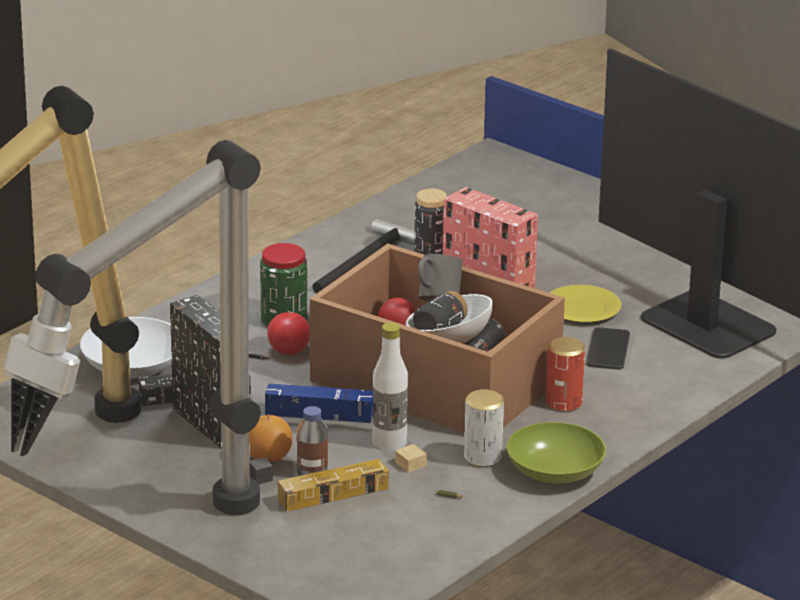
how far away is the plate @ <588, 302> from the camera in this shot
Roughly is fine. 18 ft
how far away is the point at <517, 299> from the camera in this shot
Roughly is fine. 17 ft
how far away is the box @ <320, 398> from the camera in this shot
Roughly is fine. 16 ft
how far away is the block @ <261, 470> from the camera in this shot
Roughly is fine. 16 ft
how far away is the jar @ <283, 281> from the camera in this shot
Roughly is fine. 17 ft
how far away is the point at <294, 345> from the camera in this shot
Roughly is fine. 17 ft
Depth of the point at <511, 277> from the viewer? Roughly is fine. 17 ft
